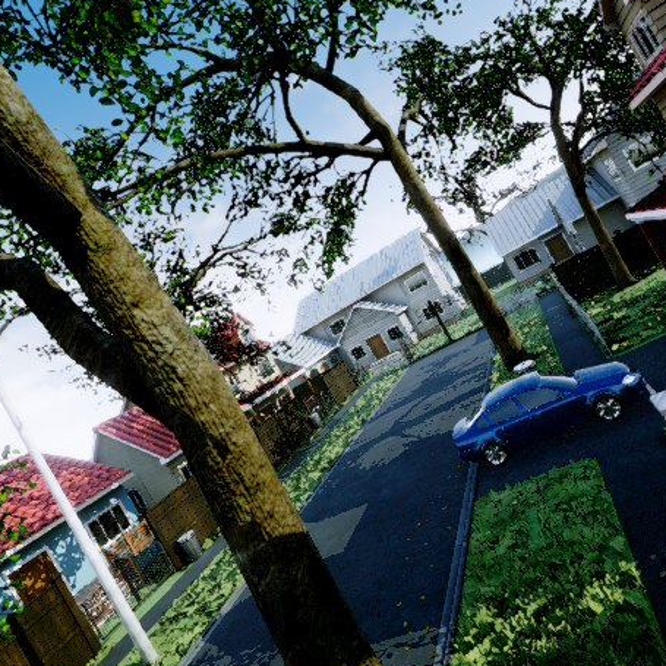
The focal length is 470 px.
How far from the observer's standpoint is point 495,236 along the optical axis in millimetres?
41425

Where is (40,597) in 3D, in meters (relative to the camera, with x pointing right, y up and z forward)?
(-8.31, -7.51, 13.30)

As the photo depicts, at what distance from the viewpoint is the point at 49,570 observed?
18008mm

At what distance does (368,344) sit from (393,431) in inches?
909

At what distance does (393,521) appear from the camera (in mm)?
11966

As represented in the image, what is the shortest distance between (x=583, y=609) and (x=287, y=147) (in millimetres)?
16511

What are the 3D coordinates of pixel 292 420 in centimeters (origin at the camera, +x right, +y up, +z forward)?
(-243, -515, 2755)

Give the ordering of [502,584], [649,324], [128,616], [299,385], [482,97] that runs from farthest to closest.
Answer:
[299,385], [482,97], [649,324], [128,616], [502,584]

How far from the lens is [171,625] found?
42.7ft

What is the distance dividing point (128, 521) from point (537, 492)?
18.9 metres

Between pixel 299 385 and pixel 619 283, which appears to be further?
pixel 299 385

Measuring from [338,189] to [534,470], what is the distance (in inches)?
629

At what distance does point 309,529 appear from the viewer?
47.8ft

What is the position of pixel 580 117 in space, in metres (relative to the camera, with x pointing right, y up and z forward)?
(9.37, 8.17, 17.74)

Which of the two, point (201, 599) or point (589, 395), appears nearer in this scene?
point (589, 395)

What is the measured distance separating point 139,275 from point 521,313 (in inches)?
1147

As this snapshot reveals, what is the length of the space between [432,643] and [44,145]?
26.9 ft

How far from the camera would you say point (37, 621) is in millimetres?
12993

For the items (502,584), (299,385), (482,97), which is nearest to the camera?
(502,584)

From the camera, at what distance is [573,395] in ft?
35.2

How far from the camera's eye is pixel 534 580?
23.7ft

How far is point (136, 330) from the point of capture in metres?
2.96

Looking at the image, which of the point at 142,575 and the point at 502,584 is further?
the point at 142,575
